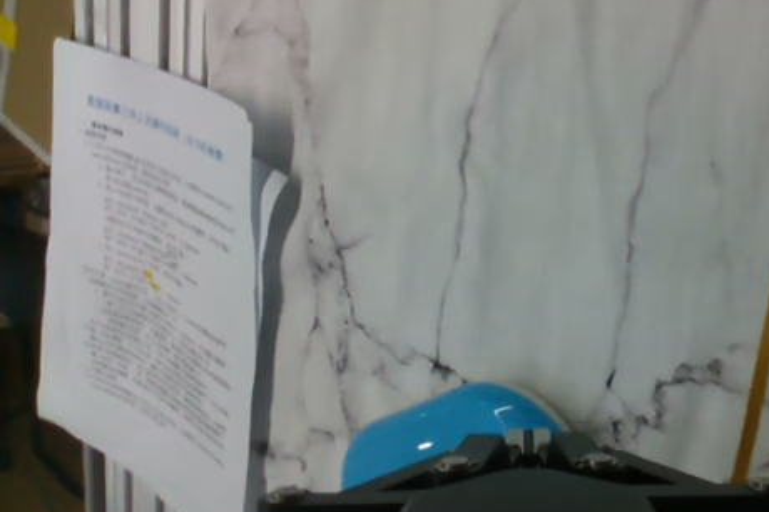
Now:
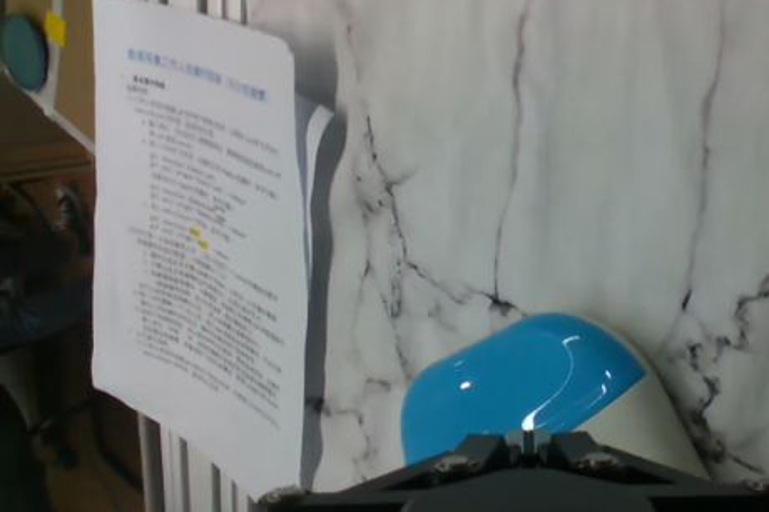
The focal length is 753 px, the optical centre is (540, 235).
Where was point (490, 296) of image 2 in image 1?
[432, 360]
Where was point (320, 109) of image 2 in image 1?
[275, 173]
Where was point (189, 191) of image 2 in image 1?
[143, 236]
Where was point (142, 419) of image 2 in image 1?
[87, 448]
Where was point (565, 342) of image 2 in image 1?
[497, 411]
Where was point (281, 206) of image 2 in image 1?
[233, 260]
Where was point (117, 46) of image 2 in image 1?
[77, 91]
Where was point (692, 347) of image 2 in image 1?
[615, 422]
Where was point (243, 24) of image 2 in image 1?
[203, 85]
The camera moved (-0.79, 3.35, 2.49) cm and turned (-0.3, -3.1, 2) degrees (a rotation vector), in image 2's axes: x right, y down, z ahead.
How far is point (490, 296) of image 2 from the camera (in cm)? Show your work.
In image 1: (432, 360)
Lens distortion: small
Without the rotation = (432, 360) rotated by (0.3, 3.1, -2) degrees = (478, 358)
Disparity in y = 358 − 296 = 62 px
Pixels from centre = 358 − 235 = 123 px
Depth = (focal length × move down − pixels from centre × move ahead) / disparity = (753 × 3.35 − 123 × 2.49) / 62 = (2522.55 − 306.27) / 62 = 2216.28 / 62 = 35.7 cm
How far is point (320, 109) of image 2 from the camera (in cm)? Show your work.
In image 1: (275, 173)
Lens distortion: small
Without the rotation = (275, 173) rotated by (0.3, 3.1, -2) degrees = (318, 179)
Disparity in y = 179 − 109 = 70 px
Pixels from centre = 179 − 235 = -56 px
Depth = (focal length × move down − pixels from centre × move ahead) / disparity = (753 × 3.35 − (-56) × 2.49) / 70 = (2522.55 − (-139.44)) / 70 = 2661.99 / 70 = 38.0 cm
